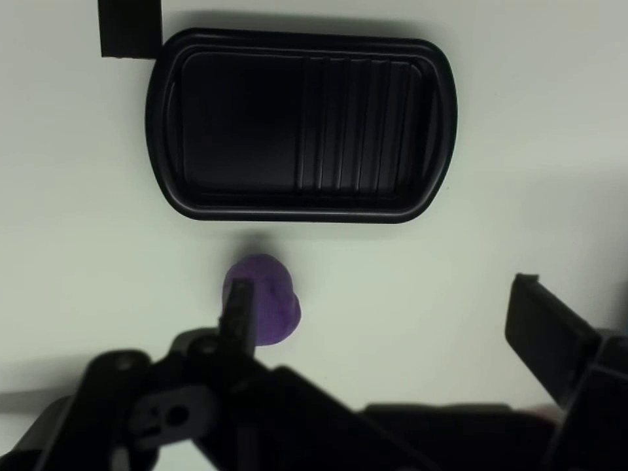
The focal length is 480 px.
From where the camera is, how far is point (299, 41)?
1.261 ft

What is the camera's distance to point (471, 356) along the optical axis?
1.706ft

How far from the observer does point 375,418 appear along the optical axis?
3.70 inches

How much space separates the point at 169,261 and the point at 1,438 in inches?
10.68

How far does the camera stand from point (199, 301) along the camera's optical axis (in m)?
0.46

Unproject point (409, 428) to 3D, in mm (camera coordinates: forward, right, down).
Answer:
(92, 18, 37)

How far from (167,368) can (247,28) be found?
34.4 cm

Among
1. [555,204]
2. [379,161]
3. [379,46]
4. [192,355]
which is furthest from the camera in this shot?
[555,204]

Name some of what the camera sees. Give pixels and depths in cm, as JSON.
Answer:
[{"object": "tray", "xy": [243, 123], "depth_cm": 40.9}, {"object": "toy", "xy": [275, 305], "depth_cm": 39.9}]

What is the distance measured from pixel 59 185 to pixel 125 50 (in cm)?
13.0

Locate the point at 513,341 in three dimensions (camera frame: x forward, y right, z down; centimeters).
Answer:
(16.0, 6.5, 3.5)

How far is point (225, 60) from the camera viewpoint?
1.280 ft

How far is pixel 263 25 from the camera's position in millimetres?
392

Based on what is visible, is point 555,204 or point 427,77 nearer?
point 427,77

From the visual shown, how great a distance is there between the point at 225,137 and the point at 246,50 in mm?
73

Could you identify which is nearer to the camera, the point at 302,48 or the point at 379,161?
the point at 302,48

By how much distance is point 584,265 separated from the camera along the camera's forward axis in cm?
49.9

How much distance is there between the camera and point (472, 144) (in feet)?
1.46
